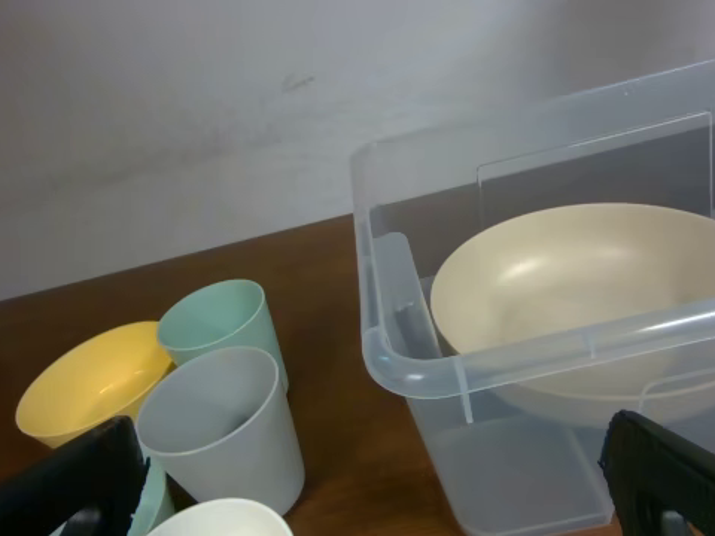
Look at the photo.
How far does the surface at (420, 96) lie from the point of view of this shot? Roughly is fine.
roughly 554 mm
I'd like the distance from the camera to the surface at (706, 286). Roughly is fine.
roughly 293 mm
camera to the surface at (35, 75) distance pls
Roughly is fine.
roughly 544 mm
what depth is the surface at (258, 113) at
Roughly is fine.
roughly 560 mm
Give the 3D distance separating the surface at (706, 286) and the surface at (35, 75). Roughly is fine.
roughly 666 mm
